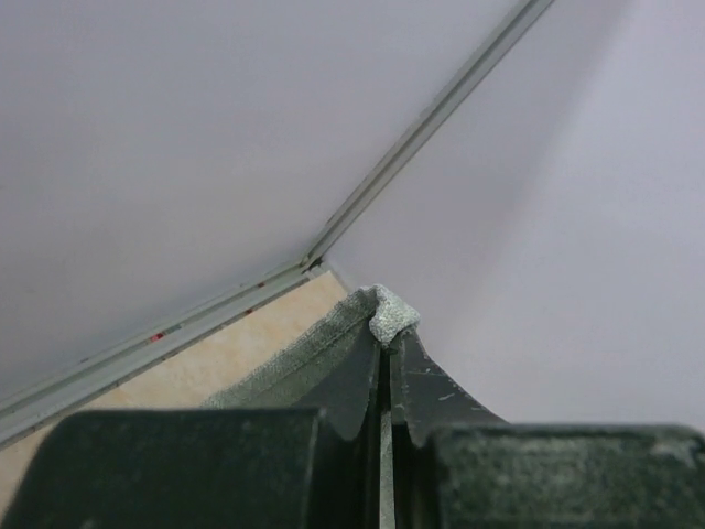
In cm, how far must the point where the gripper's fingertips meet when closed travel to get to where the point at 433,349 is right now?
77.2

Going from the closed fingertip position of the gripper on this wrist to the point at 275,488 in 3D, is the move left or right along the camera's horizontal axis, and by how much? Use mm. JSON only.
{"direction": "left", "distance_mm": 16}

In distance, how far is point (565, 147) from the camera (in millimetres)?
655

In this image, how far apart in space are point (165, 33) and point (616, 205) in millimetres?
601

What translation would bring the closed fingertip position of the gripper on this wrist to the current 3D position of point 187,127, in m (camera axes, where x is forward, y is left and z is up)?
(0.221, 0.136, 0.123)

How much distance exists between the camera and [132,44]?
27.4 cm

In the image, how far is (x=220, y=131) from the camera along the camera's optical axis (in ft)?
1.329

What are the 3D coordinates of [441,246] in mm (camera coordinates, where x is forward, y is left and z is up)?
(816, -154, 31)

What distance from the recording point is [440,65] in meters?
0.608

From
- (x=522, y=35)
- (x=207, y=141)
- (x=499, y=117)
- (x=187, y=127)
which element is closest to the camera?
(x=187, y=127)

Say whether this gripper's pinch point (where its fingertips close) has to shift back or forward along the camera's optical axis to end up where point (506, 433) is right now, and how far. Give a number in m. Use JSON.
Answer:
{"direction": "back", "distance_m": 0.117}

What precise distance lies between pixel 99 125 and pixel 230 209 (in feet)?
0.794

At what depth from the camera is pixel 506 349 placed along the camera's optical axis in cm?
81.0

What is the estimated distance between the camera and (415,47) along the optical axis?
520 millimetres

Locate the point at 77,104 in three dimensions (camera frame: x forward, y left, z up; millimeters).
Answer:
(285, 158, 92)

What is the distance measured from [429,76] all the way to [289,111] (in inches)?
9.95

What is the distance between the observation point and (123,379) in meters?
0.604

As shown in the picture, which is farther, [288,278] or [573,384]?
[288,278]

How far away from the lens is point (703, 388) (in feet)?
2.139

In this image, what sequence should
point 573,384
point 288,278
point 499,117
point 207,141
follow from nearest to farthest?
point 207,141, point 499,117, point 573,384, point 288,278

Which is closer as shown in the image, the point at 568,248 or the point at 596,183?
the point at 596,183

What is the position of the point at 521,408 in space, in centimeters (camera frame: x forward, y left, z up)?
(83.0, -30.3, -25.8)

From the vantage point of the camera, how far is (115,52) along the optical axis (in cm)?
27.1

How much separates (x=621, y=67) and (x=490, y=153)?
20.7 cm

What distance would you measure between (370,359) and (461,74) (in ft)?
2.180

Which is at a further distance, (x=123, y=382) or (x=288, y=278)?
(x=288, y=278)

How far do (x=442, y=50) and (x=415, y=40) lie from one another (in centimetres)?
8.6
